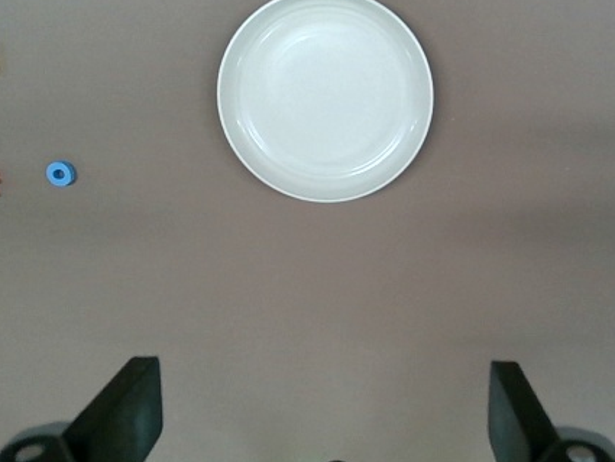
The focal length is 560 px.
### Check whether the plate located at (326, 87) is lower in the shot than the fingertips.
no

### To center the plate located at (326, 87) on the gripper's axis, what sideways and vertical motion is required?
2.4 centimetres to the left, 9.3 centimetres up

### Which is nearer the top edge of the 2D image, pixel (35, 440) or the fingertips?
the fingertips

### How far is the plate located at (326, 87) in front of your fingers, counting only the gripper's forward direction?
38.4 centimetres

